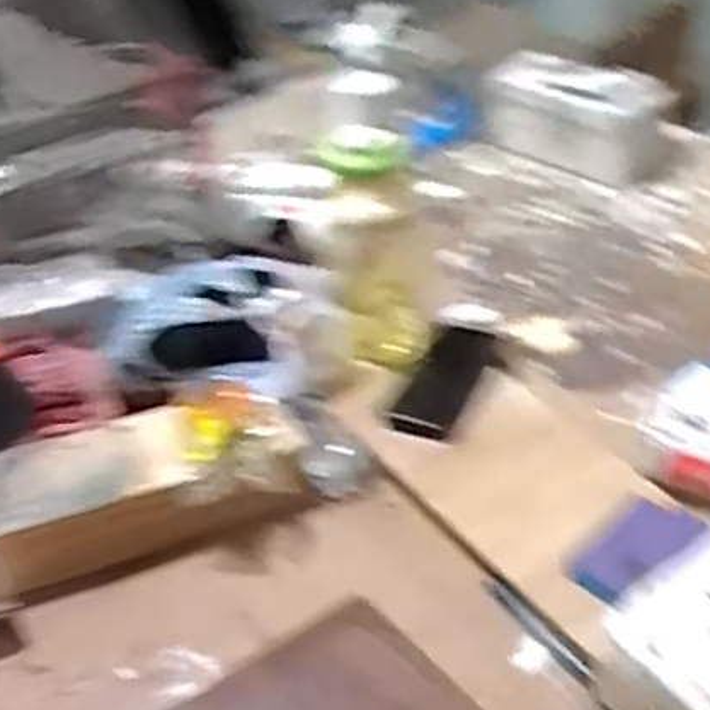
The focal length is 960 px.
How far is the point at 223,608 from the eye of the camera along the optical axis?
831 mm

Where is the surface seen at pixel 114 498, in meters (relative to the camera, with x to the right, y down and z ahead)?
(-0.208, 0.126, 0.852)

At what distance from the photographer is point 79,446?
898 mm

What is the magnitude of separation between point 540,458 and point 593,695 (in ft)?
0.79

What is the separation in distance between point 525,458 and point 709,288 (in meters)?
0.43

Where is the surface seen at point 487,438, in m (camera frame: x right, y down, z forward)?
(0.131, 0.082, 0.936)

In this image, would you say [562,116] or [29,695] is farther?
[562,116]

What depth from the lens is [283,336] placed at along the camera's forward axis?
103.6 cm

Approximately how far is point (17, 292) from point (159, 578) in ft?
1.23

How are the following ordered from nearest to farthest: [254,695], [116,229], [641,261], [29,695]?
[254,695] → [29,695] → [641,261] → [116,229]

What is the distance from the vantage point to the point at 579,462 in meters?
0.88

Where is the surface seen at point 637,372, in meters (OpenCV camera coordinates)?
(0.315, 0.019, 1.052)

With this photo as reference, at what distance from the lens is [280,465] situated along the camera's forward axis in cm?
87.7

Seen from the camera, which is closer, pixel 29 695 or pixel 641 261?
pixel 29 695

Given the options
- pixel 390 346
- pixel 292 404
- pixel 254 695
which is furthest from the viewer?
pixel 390 346

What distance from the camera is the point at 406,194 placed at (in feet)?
3.18

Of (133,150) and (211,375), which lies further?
(133,150)

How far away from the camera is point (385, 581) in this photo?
0.85 m

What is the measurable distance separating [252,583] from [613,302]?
58.0cm

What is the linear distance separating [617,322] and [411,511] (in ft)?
1.27

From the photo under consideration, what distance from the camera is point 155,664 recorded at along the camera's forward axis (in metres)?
0.80

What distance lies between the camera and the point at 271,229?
47.60 inches

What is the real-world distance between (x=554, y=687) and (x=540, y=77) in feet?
3.08
